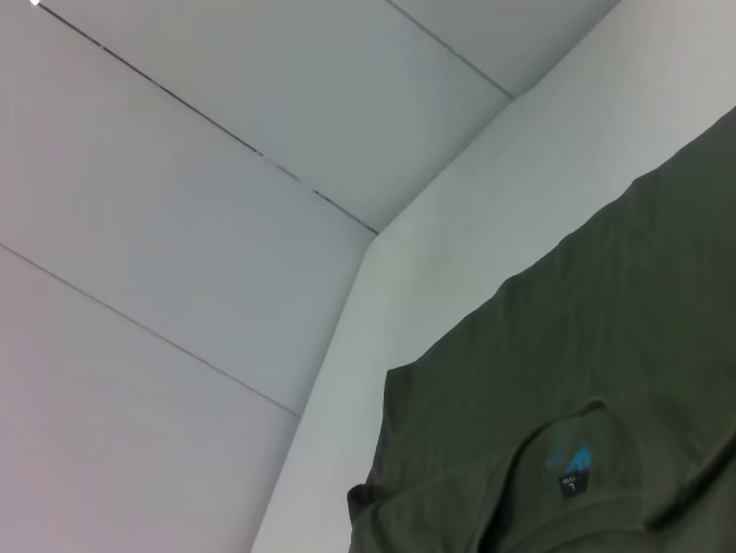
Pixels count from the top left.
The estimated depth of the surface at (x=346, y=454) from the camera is 33.8 inches.
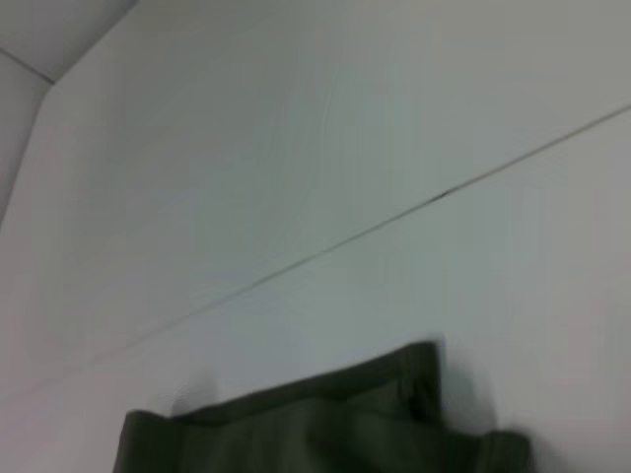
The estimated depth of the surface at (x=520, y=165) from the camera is 12.1 inches.
